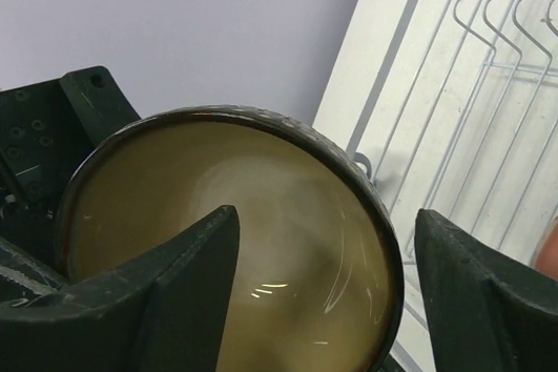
Operator: What is the distance that the fingertips are from the brown bowl @ (198, 159)? No need to be exact.
Robot: about 2 inches
